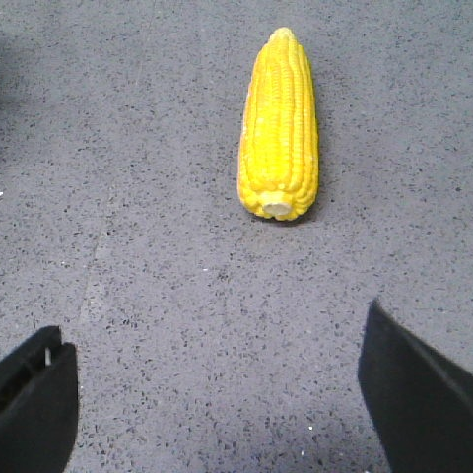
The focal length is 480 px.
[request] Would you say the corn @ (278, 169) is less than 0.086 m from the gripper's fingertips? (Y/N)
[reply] N.
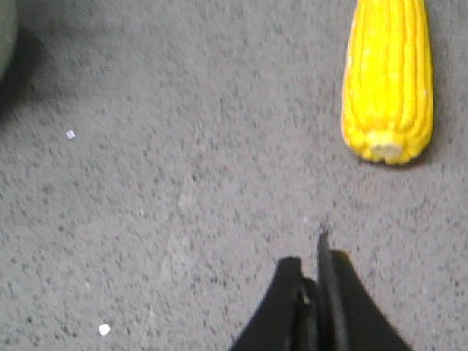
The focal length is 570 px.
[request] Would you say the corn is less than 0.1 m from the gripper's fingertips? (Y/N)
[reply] N.
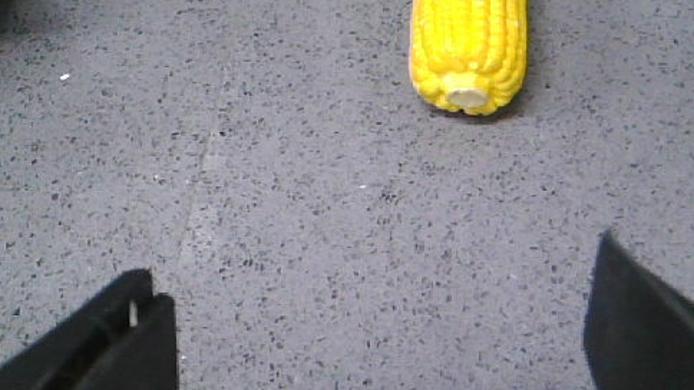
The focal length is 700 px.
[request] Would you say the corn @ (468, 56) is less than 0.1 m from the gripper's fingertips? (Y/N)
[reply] N.
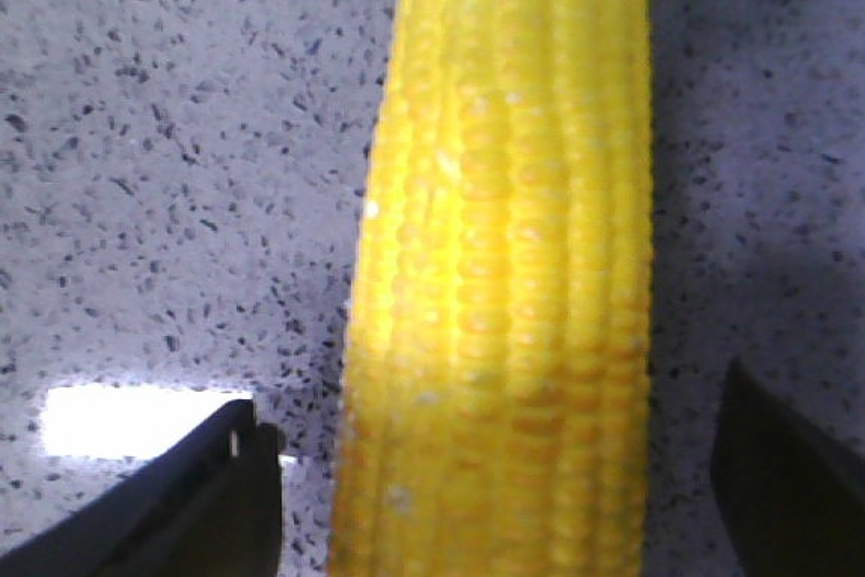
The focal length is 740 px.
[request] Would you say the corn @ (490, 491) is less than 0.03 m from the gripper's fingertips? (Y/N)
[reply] Y.
